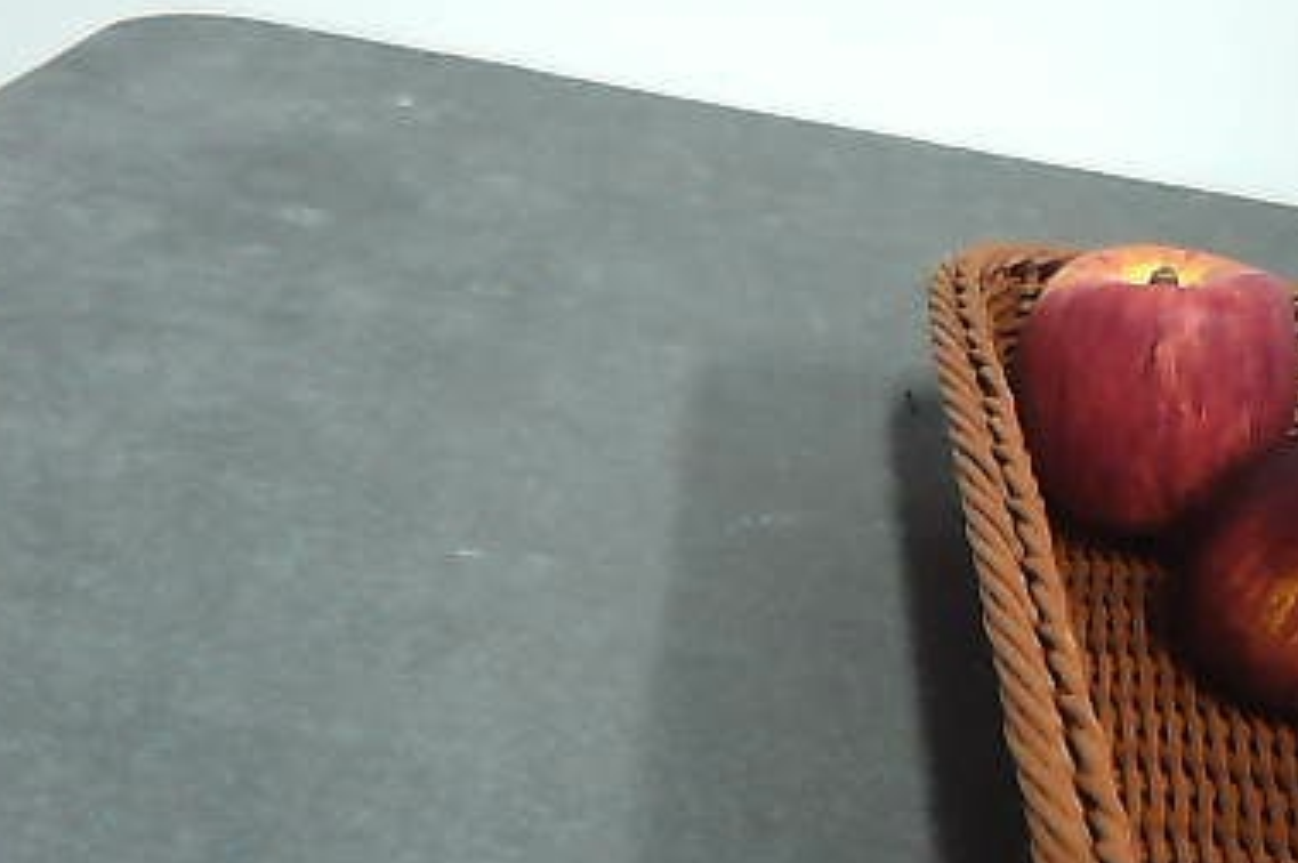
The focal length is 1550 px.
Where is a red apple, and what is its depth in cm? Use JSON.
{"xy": [1155, 357], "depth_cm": 36.5}
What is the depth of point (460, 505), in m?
0.387
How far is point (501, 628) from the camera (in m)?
0.346
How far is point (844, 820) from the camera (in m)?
0.311
